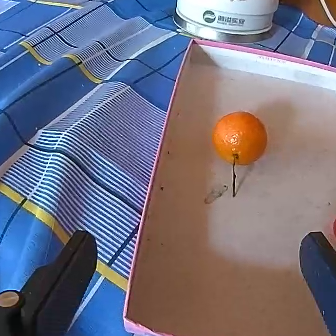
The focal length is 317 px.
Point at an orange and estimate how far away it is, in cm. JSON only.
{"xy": [240, 137], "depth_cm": 22.9}
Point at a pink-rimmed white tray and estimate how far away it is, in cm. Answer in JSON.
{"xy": [294, 150], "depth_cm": 27.5}
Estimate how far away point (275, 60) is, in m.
0.350
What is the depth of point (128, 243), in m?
0.195
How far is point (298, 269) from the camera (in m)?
0.193
